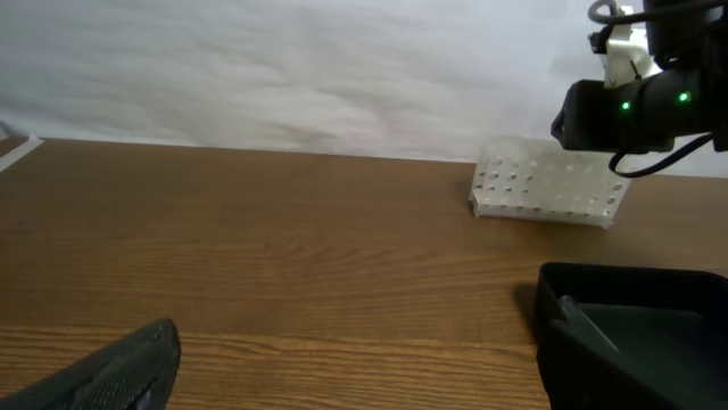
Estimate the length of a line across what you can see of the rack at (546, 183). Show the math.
True size ≈ 19.0 cm
Edge pixels: (474, 175), (628, 188)
Apparent size = √((628 − 474)² + (188 − 175)²) = 155 px
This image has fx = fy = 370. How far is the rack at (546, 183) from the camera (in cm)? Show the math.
Distance from the camera = focal length × true size ÷ apparent size = 370 × 19.0 ÷ 155 = 45.4 cm
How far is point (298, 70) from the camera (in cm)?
56.5
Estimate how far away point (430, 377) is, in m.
0.28
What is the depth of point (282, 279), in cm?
36.2
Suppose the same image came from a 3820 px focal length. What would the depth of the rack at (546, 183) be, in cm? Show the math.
Distance from the camera = focal length × true size ÷ apparent size = 3820 × 19.0 ÷ 155 = 468.3 cm
